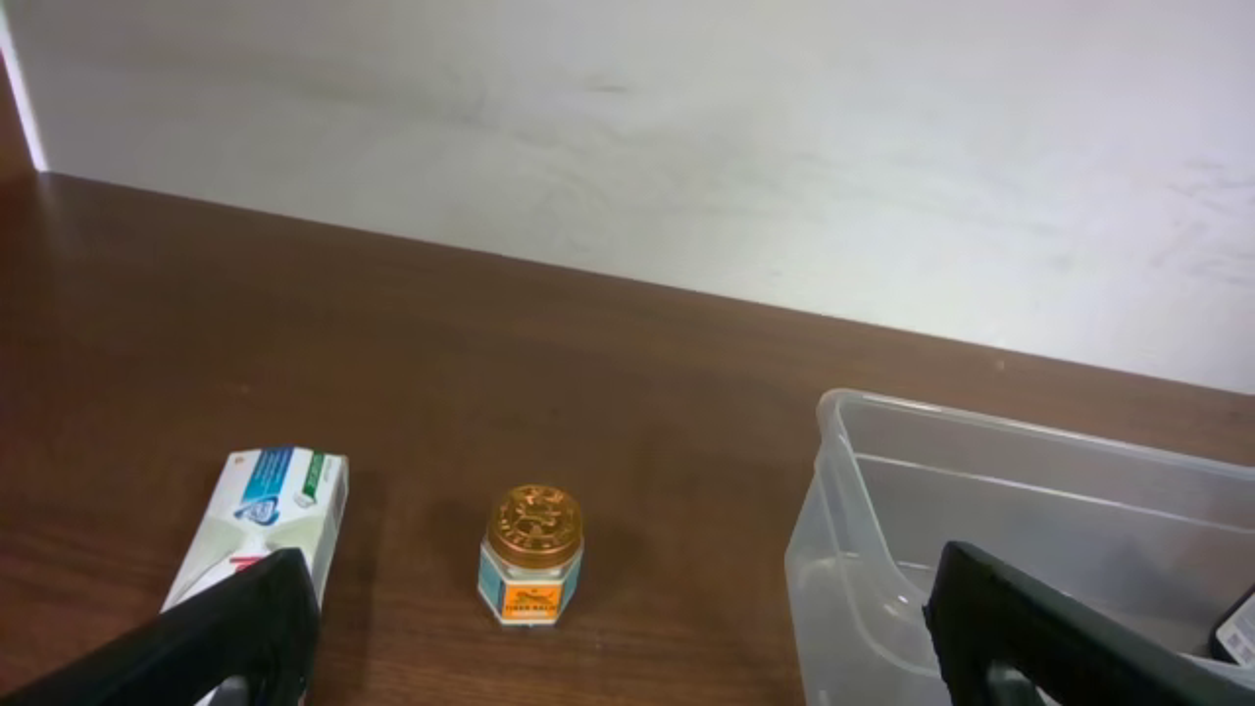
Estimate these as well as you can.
The nearer to the camera, of the box at pixel (1118, 518) and the small gold-lidded jar, is the small gold-lidded jar.
The small gold-lidded jar has a width of 4.1 cm.
At full length, the small gold-lidded jar measures close to 5.9 cm.
